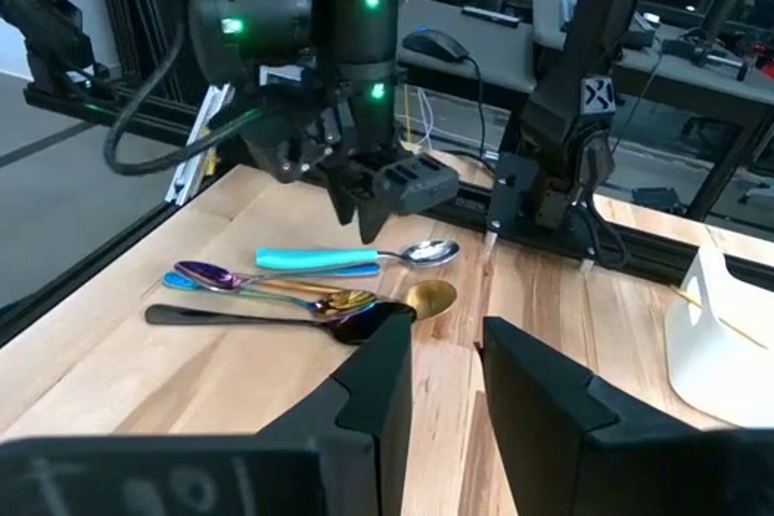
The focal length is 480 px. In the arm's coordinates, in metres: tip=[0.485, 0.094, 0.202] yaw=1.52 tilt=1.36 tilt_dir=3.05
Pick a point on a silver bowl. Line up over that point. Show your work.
Silver bowl: at (432, 251)
Spot straight below the gripper: below the image
Gap right in the image: about 0.049 m
Gap up in the image: about 0.321 m
Image right, in the arm's axes = (cos(yaw), sin(yaw)) = (cos(1.52), sin(1.52)) = (0.051, 0.999)
Image up, in the arm's axes = (-sin(yaw), cos(yaw)) = (-0.999, 0.051)
Move = gap right * image right + gap up * image up = 0.049 * (0.051, 0.999) + 0.321 * (-0.999, 0.051) = (-0.318, 0.065) m
Goal = tip + move = (0.485, 0.094) + (-0.318, 0.065) = (0.167, 0.159) m
Distance to move = sqrt((-0.318)^2 + 0.065^2) = 0.325 m
Already lined up (within 0.02 m)? 0.325 >= 0.02, so no
